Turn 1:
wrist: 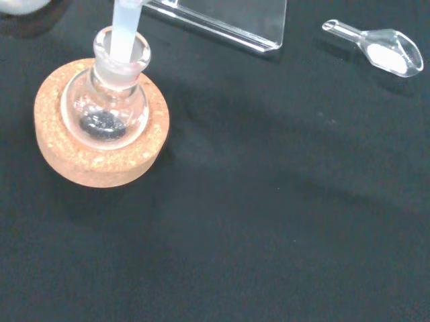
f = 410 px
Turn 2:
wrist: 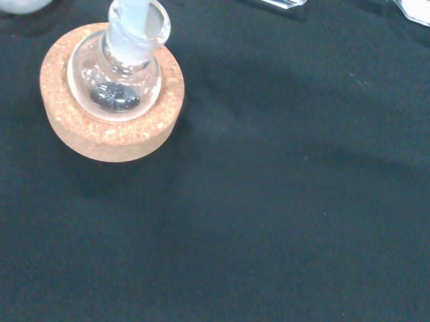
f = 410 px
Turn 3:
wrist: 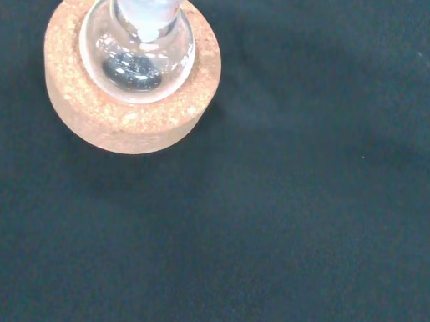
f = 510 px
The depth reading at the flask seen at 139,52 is 0.211 meters.
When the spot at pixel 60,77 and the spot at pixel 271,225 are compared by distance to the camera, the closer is the spot at pixel 60,77.
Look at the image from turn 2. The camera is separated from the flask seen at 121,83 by 0.216 meters.
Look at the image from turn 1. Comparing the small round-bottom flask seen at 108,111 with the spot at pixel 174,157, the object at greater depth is the spot at pixel 174,157.
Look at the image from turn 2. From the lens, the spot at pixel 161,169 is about 0.250 meters away.
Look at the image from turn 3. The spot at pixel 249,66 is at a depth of 0.277 meters.
